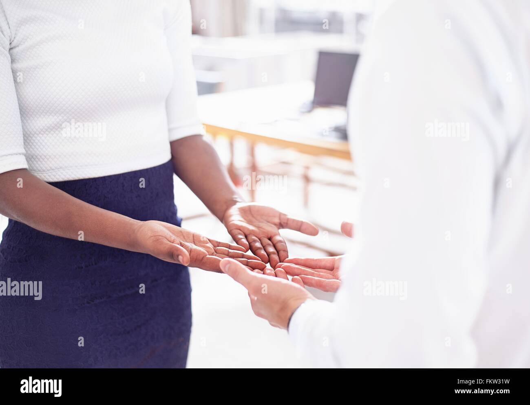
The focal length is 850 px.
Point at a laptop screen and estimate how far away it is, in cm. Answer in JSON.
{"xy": [334, 77], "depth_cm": 343.6}
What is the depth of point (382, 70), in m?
1.356
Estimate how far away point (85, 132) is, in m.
1.757
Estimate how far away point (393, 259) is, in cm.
136.6
